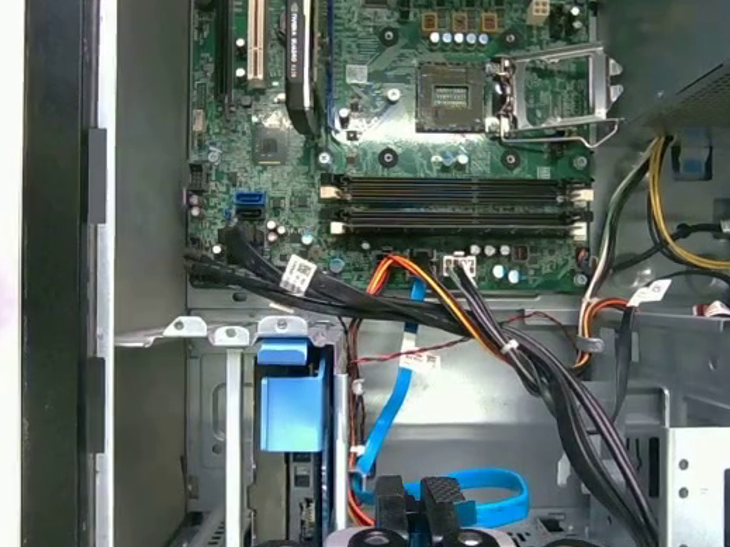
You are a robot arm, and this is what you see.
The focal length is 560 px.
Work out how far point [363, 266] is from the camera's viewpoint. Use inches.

around 13.3 in

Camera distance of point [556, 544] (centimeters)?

around 10.9 cm

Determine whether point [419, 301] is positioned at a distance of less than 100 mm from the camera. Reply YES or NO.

NO

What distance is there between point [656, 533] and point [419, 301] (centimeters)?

around 14.7 cm

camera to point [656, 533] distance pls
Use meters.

around 0.220 m

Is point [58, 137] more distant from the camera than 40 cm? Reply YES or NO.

NO

